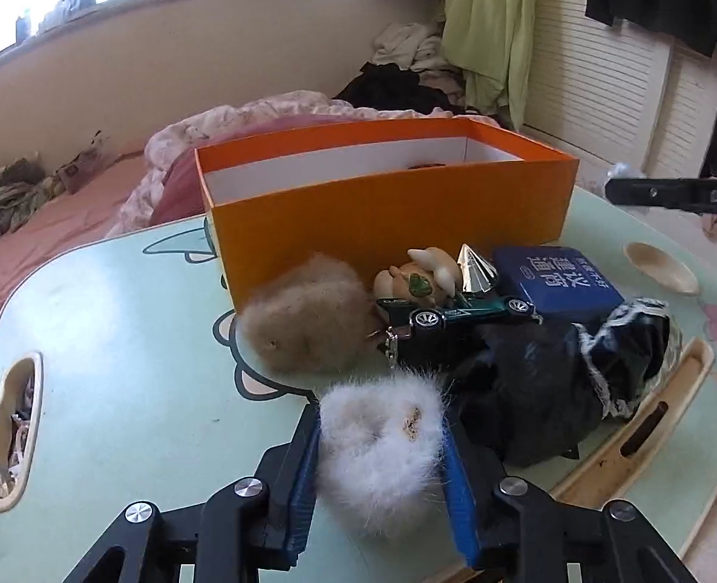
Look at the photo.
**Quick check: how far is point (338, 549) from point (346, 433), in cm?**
3.9

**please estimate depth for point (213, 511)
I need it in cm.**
6.4

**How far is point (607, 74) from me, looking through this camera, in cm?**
78.4

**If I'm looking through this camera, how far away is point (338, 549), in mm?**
96

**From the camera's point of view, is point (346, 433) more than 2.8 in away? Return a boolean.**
true

